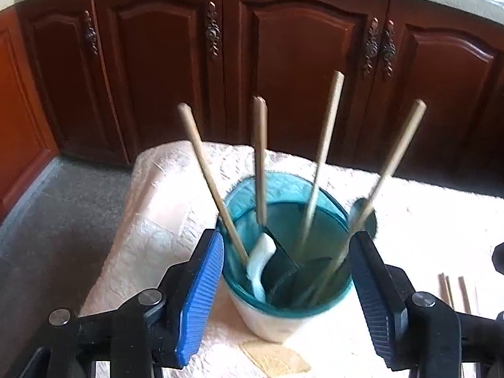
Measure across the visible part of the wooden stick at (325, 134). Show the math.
Physical span ≈ 16.9 cm
Endpoints: (301, 253), (339, 71)
Span in pixels = √((339 − 301)² + (253 − 71)²) = 186 px
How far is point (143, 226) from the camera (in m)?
0.361
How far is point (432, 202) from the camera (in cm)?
39.2
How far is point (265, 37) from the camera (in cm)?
75.4
